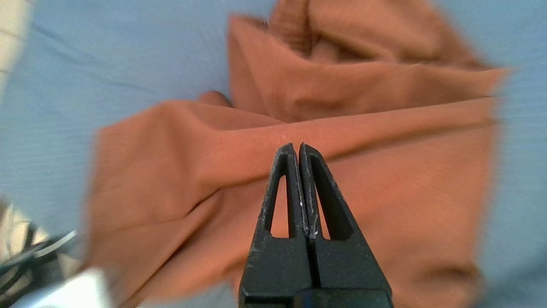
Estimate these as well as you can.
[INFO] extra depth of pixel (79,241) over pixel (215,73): 5 cm.
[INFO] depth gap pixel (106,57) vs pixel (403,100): 8 cm.
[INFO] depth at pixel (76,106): 32 cm.
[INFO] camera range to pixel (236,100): 25 cm.
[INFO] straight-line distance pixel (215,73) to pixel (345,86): 12 cm.
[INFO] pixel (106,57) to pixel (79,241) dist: 21 cm.
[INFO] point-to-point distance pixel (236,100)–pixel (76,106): 21 cm.
